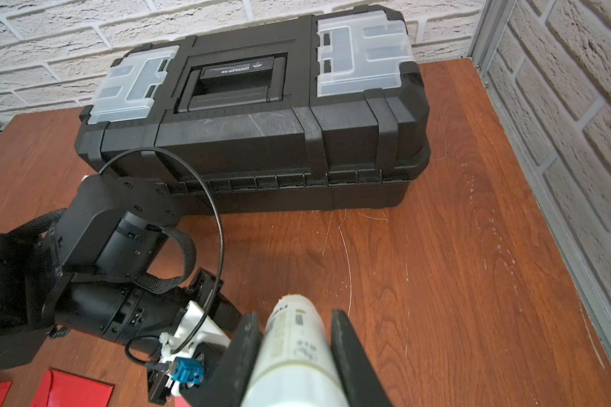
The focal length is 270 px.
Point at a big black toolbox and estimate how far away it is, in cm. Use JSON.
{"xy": [291, 106], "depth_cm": 25.9}
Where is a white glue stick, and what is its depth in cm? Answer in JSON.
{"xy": [293, 386], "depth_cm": 5.2}
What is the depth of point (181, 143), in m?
0.280
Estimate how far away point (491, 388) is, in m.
0.262
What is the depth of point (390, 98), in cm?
24.1
